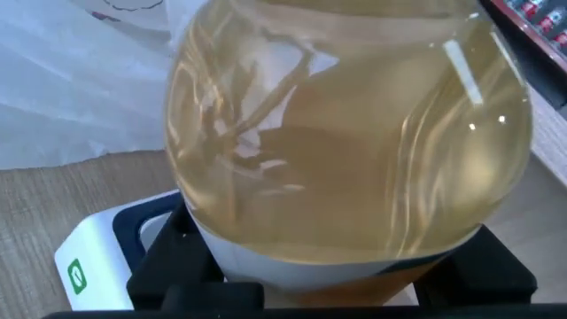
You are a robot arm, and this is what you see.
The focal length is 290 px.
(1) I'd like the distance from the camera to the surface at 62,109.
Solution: 21.7 centimetres
